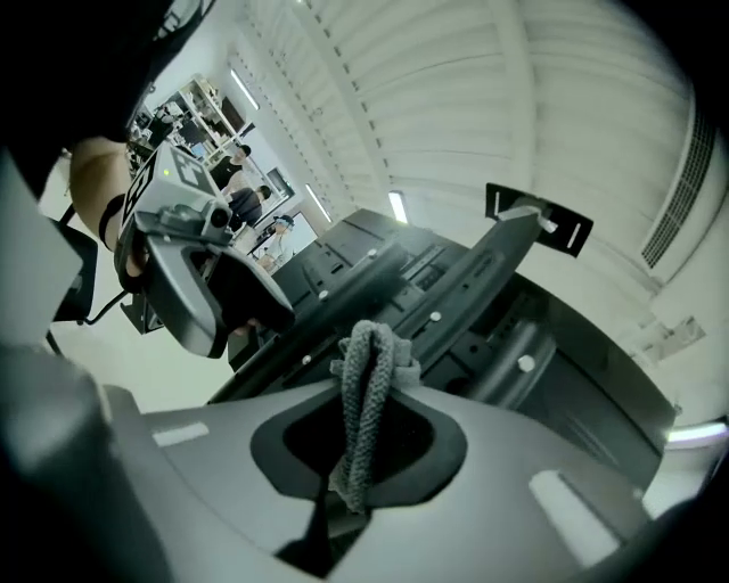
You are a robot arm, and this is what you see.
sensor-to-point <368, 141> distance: 174 centimeters
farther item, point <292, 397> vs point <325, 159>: point <325, 159>
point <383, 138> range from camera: 165 centimeters
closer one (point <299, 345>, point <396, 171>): point <299, 345>
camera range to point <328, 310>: 23 centimeters
